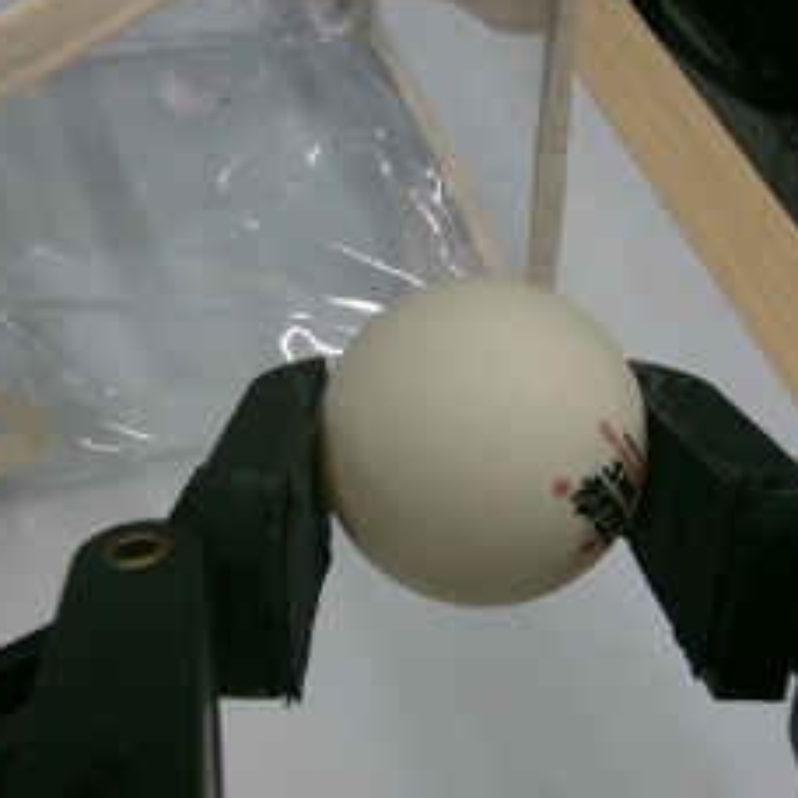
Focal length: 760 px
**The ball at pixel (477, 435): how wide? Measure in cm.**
3.6 centimetres

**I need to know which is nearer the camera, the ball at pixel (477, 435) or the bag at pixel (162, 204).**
the ball

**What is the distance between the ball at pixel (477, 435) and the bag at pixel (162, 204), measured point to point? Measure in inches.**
11.2 inches

